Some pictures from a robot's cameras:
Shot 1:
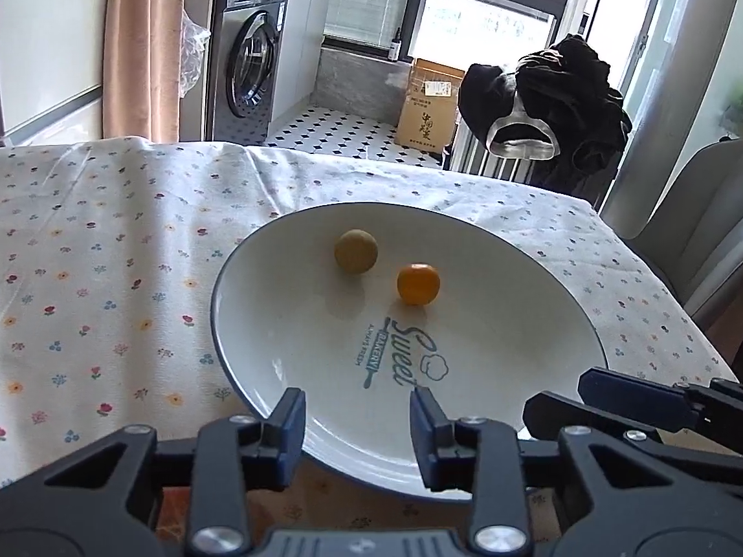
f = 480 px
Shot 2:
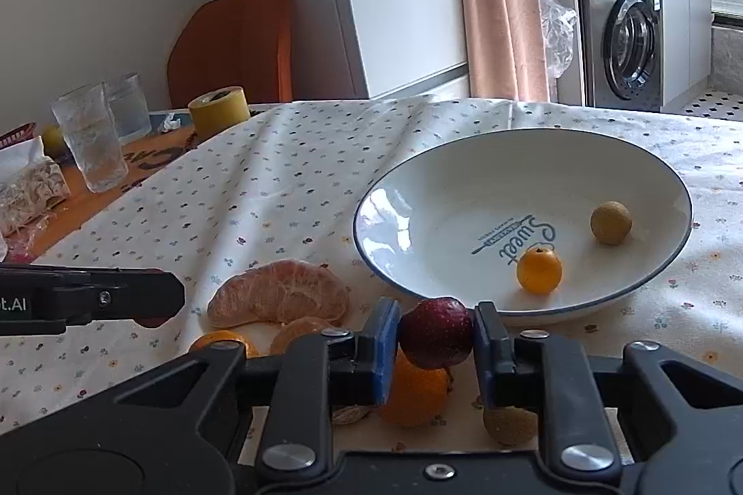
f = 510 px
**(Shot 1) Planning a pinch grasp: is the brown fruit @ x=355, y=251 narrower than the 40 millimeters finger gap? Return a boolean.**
True

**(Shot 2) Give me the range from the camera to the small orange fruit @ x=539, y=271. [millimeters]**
The depth is 268 millimeters.

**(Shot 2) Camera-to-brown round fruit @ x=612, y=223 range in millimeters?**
297 millimeters from the camera.

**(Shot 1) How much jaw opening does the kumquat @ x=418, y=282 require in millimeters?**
Probably around 26 millimeters.

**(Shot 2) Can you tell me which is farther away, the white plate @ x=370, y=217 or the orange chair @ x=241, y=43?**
The farther one is the orange chair.

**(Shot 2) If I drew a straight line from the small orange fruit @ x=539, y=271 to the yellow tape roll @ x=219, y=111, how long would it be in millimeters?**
Somewhere around 504 millimeters.

